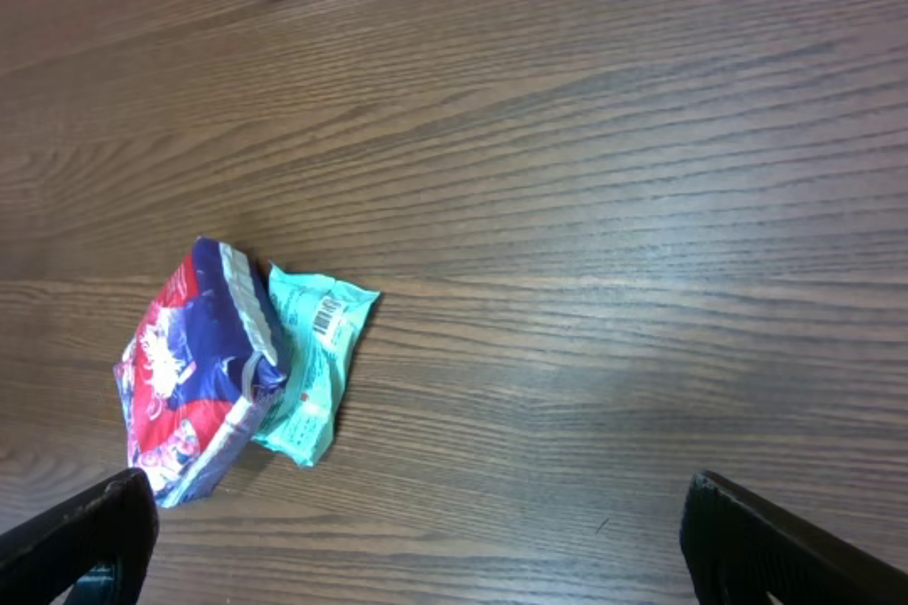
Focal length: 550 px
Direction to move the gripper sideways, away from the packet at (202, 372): right.
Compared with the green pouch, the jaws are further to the right in the image.
